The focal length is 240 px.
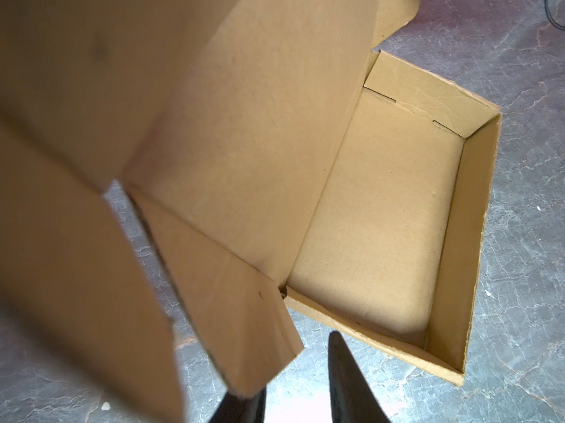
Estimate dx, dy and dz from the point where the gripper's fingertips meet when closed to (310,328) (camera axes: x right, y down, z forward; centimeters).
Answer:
(2.3, 5.8, 14.1)

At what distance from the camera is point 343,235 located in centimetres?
26.1

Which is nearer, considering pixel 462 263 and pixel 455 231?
pixel 462 263

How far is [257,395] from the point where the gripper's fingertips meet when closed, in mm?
28

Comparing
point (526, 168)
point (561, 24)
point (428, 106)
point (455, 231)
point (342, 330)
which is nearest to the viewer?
point (342, 330)

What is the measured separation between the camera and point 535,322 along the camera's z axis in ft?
0.823

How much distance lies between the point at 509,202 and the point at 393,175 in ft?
0.538

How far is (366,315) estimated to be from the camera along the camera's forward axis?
9.53 inches

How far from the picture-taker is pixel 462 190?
0.852ft

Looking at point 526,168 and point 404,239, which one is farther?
point 526,168

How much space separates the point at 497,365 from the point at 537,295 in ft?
0.314

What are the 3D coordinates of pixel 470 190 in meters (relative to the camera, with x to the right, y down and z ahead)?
(0.207, -0.022, 0.248)

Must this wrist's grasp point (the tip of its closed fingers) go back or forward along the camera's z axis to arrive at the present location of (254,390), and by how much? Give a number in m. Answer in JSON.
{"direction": "back", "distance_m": 0.026}

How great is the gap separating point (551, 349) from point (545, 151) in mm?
248

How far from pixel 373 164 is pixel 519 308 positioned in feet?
0.740

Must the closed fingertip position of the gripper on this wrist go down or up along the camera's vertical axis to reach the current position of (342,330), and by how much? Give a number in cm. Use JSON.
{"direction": "down", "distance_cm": 4.1}

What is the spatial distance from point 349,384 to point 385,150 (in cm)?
26.8

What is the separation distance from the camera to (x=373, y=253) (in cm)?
25.8

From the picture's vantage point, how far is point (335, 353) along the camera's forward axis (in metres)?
0.079

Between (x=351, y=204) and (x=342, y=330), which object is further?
(x=351, y=204)

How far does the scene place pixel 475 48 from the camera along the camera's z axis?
359 millimetres

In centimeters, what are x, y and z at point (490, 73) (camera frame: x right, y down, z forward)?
(32.4, -20.1, 34.7)

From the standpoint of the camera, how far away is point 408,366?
9.12 inches

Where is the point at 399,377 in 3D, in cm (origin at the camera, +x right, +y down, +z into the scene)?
(11.7, 15.4, 22.8)

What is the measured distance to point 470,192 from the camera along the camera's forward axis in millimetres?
247

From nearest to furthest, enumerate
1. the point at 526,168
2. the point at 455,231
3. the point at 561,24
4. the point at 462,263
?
1. the point at 462,263
2. the point at 455,231
3. the point at 526,168
4. the point at 561,24

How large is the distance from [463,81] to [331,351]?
0.428 m
